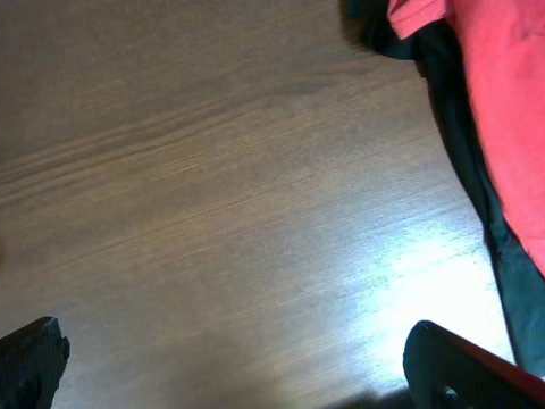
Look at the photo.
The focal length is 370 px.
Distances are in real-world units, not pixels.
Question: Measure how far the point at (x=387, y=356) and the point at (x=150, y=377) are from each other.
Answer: 23.7 centimeters.

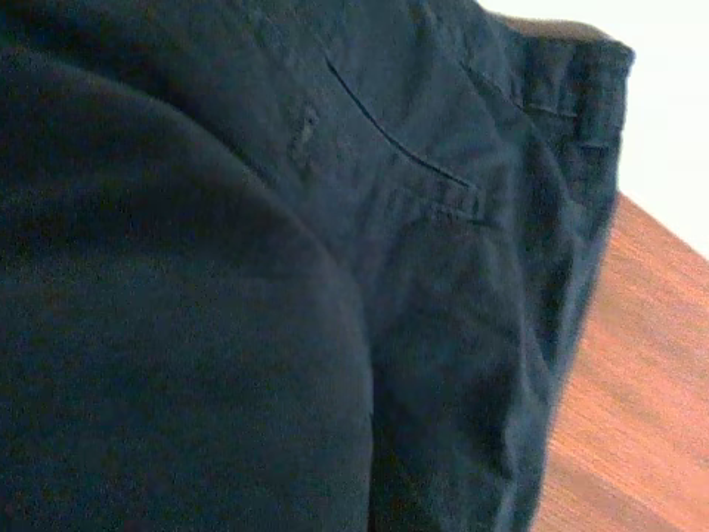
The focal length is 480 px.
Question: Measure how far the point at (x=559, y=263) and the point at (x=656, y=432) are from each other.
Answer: 11.0 centimeters.

